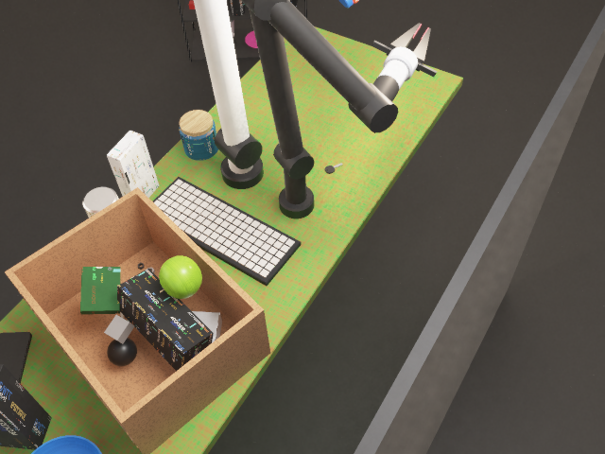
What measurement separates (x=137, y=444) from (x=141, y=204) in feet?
1.576

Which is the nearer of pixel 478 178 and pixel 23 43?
pixel 478 178

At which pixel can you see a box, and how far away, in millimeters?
(132,165), 1436 millimeters

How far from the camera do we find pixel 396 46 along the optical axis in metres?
1.251

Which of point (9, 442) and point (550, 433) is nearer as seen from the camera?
point (9, 442)

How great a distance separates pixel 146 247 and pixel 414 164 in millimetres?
1551

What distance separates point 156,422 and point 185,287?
0.785 ft

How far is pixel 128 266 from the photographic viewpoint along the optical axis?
1425 millimetres

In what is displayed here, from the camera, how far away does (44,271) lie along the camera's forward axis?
1280 millimetres

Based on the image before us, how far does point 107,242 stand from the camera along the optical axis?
53.41 inches

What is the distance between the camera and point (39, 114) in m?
2.996

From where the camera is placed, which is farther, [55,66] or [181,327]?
[55,66]

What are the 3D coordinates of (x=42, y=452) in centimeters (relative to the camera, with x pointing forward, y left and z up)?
(114.7, 45.9, -39.7)

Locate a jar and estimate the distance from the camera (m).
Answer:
(198, 134), 1.541 m

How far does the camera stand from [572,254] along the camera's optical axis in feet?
7.981

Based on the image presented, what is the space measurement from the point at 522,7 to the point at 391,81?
100.60 inches

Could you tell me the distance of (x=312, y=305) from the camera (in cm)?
233.9

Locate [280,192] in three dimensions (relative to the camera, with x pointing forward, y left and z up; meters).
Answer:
(1.542, 0.053, 0.082)

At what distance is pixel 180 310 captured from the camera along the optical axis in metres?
1.214
